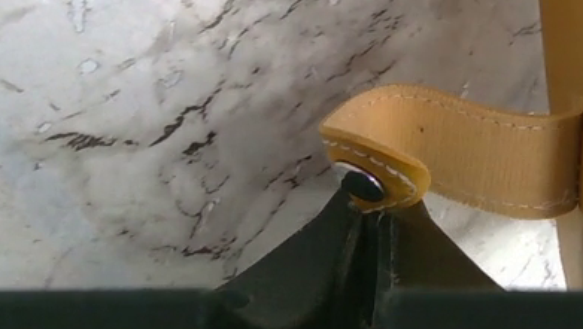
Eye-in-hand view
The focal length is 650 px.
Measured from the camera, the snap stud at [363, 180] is 12.6 centimetres away.
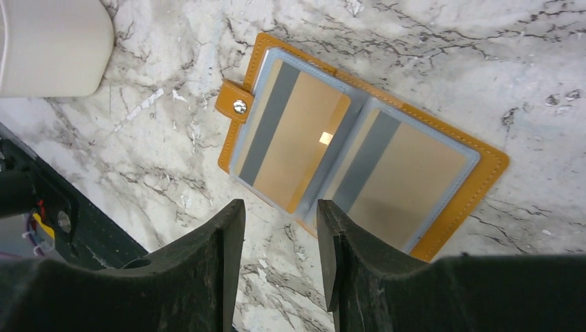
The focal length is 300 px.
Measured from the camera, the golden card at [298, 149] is 18.5 centimetres away.
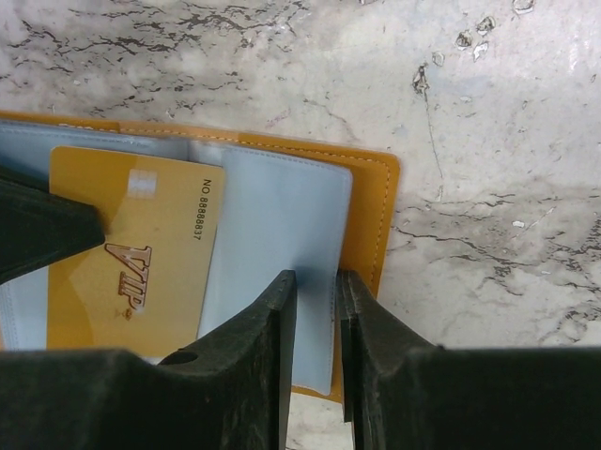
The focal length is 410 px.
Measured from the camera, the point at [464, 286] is 14.4 centimetres away.
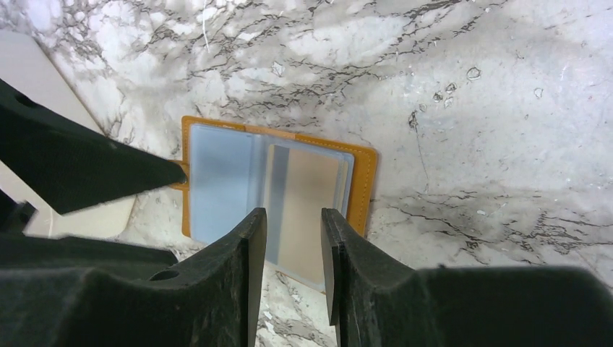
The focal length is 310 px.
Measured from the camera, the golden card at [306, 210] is 20.4 centimetres away.
